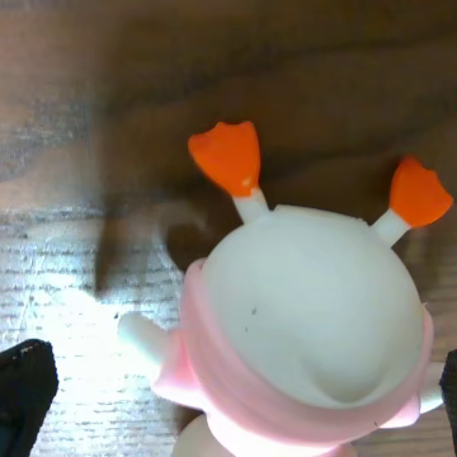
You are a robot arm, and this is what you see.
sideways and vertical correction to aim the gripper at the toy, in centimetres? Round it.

Right: 1 cm, up: 2 cm

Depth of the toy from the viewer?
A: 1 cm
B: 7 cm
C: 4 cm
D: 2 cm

B

